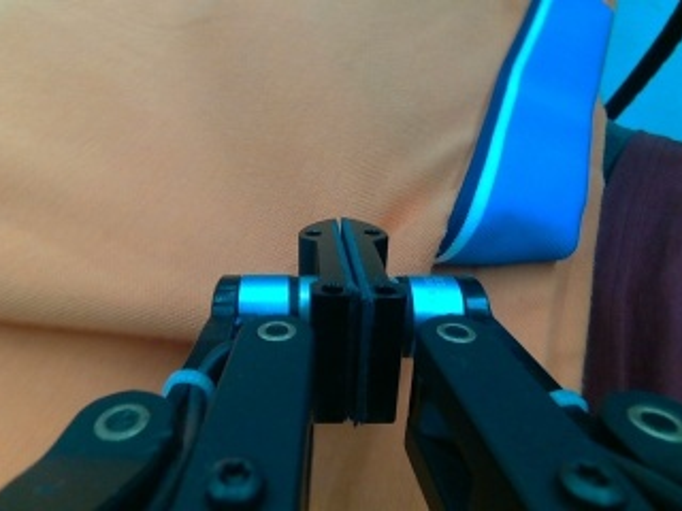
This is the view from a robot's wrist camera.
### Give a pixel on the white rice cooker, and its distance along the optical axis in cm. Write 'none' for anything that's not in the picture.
none

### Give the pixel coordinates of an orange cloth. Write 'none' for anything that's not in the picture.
<114, 160>

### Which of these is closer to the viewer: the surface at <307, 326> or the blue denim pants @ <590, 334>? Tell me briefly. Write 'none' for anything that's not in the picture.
none

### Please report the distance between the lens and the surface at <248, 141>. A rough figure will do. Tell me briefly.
Roughly 18cm.

